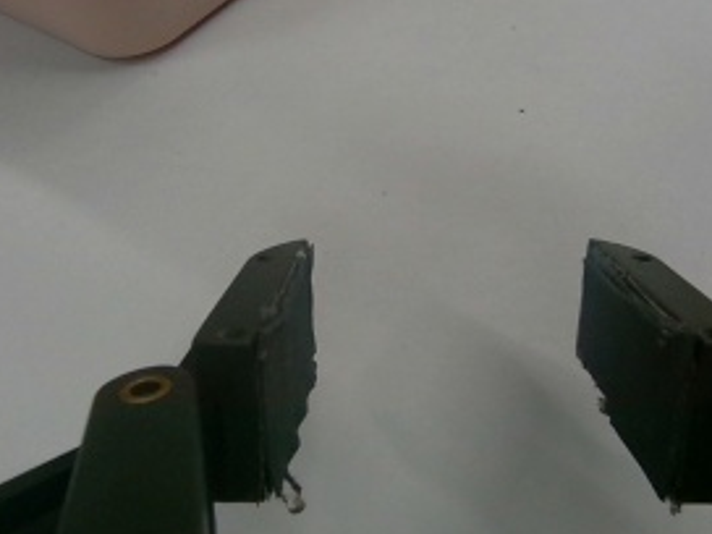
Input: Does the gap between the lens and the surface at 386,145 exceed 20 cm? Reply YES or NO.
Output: NO
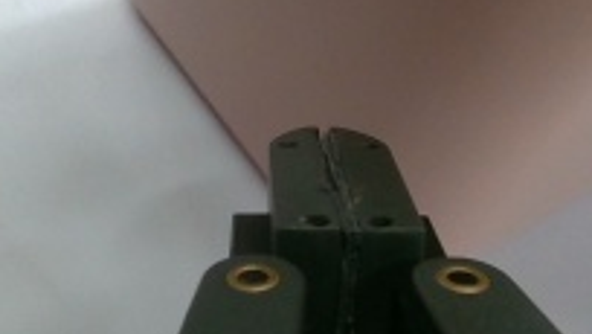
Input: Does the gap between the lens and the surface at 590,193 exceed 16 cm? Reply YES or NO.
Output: YES
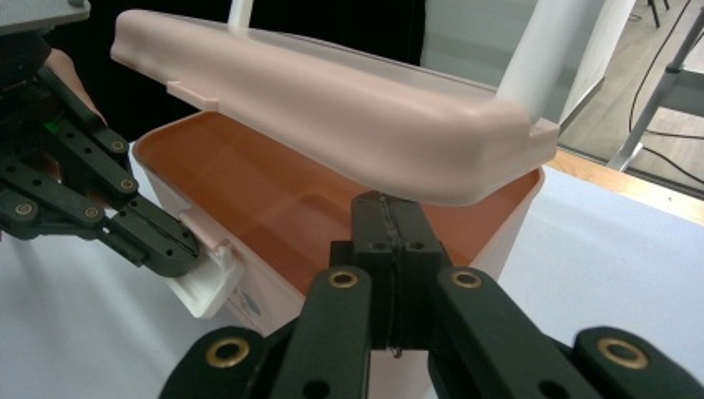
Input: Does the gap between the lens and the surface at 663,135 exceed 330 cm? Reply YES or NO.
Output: NO
